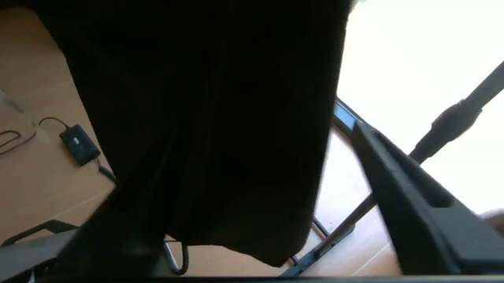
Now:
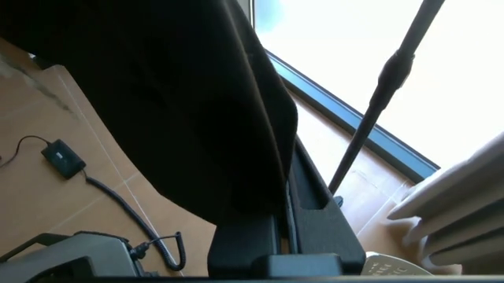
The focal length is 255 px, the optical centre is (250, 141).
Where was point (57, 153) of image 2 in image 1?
[74, 138]
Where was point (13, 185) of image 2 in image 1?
[28, 165]
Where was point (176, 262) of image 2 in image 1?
[179, 266]
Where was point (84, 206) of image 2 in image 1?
[93, 195]
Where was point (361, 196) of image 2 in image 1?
[374, 225]
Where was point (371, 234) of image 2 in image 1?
[380, 266]
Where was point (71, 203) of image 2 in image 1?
[81, 191]
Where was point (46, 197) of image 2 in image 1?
[58, 181]
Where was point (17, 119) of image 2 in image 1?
[40, 99]
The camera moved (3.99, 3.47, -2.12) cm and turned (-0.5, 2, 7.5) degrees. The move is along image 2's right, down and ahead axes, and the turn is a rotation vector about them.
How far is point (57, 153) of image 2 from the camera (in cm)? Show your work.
Same point in image 1: (74, 138)
Lens distortion: small
With the camera's turn undone = (74, 138) rotated by (0.5, -2, -7.5) degrees = (62, 160)
Parallax in y = 160 - 153 = 7 px, too small to triangulate
Depth by eye ~ 122.4 cm
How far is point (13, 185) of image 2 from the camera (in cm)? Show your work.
Same point in image 1: (28, 165)
Lens distortion: small
With the camera's turn undone = (28, 165) rotated by (0.5, -2, -7.5) degrees = (17, 194)
Parallax in y = 194 - 185 = 9 px, too small to triangulate
Depth by eye ~ 118.2 cm
